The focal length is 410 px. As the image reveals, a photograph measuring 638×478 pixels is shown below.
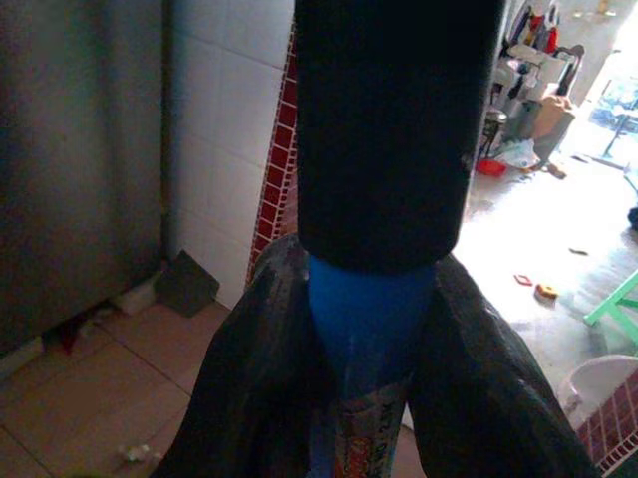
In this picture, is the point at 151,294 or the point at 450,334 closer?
the point at 450,334

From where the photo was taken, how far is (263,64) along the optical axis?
916 millimetres

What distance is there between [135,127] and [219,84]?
22.6 centimetres

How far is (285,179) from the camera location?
974mm

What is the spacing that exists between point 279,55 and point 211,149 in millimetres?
321

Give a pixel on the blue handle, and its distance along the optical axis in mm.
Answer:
[368,323], 62 mm

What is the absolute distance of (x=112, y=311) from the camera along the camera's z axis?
3.710ft

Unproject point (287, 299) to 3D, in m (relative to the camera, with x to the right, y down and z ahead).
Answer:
(-0.005, 0.011, 0.066)

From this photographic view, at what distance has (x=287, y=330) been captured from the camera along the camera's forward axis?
0.201 feet

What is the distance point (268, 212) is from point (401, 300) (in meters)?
0.984

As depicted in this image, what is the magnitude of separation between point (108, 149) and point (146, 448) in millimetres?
655

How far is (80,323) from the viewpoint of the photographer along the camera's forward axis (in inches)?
42.02

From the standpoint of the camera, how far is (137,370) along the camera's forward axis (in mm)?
1005

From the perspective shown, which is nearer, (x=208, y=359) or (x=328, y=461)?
(x=208, y=359)

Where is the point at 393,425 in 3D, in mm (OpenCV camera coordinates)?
(14, 38, 79)

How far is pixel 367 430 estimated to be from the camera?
7.6cm

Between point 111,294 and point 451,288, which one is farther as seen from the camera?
point 111,294

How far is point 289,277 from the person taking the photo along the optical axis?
7.1cm
